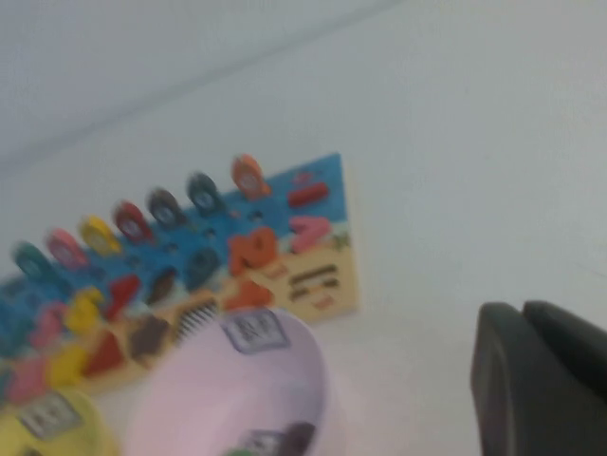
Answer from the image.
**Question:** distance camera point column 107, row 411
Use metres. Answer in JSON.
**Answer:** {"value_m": 0.392}

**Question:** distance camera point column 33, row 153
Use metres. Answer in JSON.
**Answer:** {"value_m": 0.864}

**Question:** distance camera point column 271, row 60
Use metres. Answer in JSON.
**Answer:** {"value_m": 0.759}

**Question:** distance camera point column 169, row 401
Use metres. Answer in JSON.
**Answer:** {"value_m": 0.330}

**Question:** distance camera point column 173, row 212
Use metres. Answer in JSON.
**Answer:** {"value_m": 0.516}

